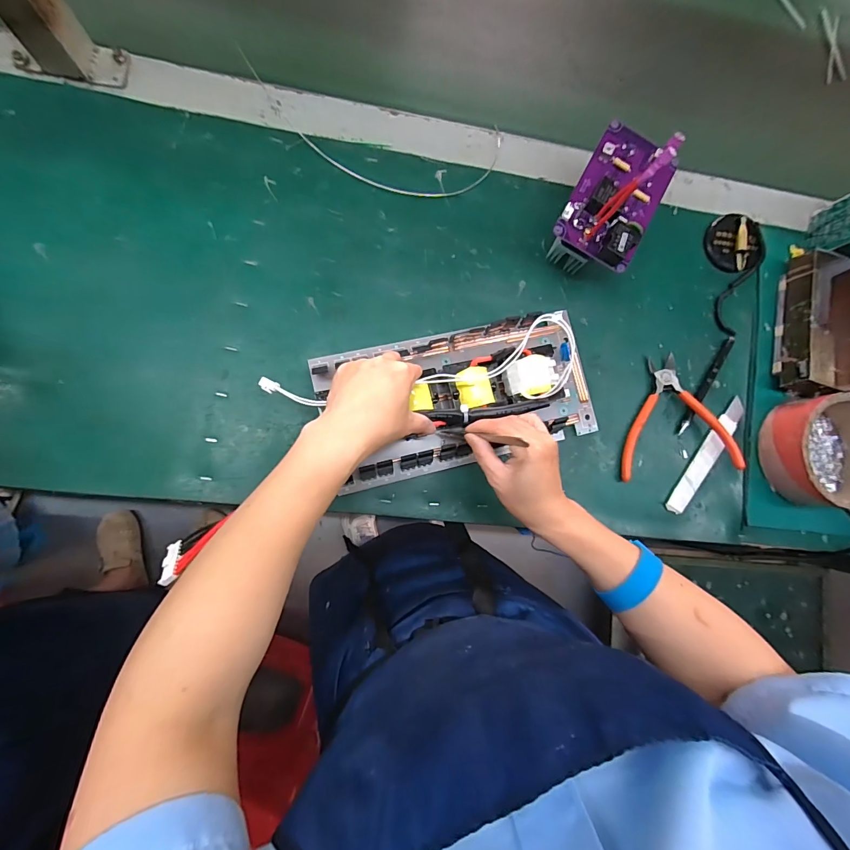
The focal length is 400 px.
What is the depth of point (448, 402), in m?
0.364
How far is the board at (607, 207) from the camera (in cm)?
42.3
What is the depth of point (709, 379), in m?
0.461
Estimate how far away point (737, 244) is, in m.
0.472
